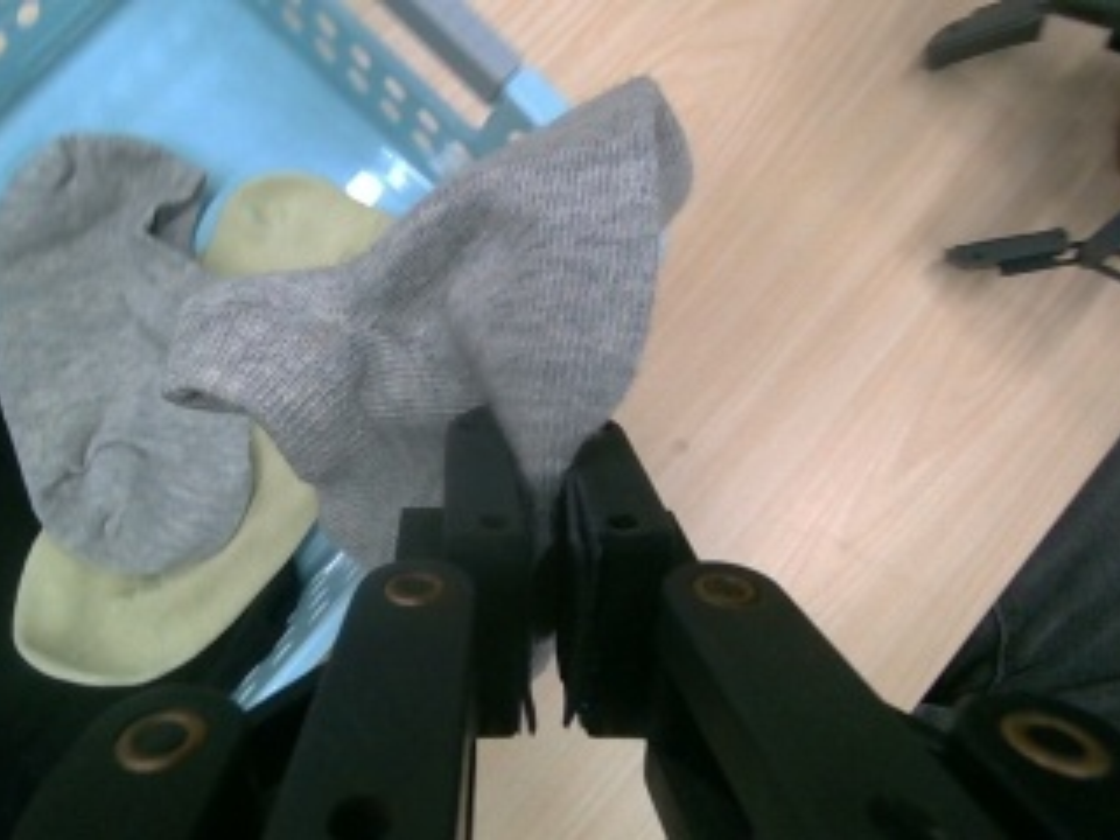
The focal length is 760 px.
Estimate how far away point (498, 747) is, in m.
0.29
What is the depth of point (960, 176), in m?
0.33
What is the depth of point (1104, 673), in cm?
43.4
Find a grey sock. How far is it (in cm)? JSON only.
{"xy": [488, 309], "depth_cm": 10.3}
